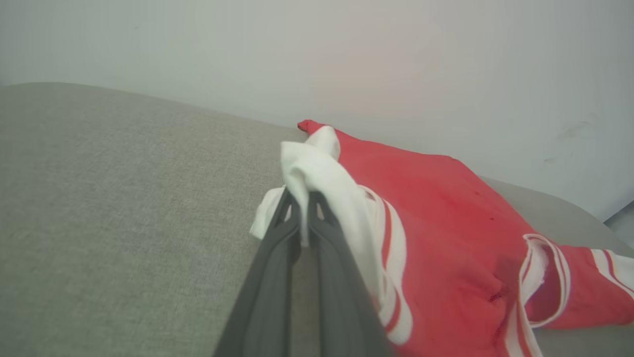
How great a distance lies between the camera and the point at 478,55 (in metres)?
0.49

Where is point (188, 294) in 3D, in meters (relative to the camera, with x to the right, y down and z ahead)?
(-0.079, 0.078, 0.148)

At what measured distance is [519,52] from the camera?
1.614 ft

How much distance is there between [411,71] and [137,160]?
507 millimetres

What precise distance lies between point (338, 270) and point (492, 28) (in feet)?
2.01

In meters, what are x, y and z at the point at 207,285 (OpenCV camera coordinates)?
(-0.070, 0.075, 0.156)

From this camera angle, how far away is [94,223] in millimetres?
166

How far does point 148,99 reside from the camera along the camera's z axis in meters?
0.34

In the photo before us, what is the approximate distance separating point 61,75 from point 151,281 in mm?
606

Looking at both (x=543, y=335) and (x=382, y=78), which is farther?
(x=382, y=78)

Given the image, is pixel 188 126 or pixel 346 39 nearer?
pixel 188 126

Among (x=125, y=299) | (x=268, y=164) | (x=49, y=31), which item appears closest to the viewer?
(x=125, y=299)

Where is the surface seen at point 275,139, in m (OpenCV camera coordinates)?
(-0.055, -0.044, 0.339)

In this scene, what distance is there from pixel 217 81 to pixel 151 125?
256mm

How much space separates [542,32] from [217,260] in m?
0.71

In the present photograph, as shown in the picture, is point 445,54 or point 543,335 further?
point 445,54

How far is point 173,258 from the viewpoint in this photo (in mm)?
163

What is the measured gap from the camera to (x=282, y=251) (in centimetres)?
7.1

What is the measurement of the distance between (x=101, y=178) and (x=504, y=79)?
71.8 centimetres

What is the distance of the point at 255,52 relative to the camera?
1.549 feet

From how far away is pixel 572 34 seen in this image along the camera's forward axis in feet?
1.55

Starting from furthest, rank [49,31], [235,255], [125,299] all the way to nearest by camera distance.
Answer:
[49,31]
[235,255]
[125,299]

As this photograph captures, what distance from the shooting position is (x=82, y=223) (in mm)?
163
